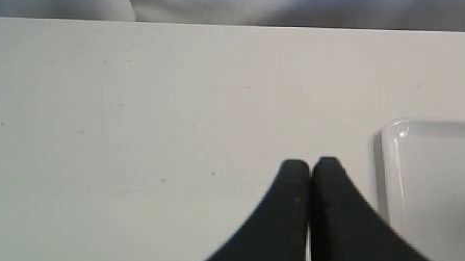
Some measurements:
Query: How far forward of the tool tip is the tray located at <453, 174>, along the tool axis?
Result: 0.289 m.
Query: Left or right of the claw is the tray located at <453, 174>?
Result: Right.
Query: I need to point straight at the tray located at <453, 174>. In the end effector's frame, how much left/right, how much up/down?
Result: 0.125 m to the right; 0.163 m down.
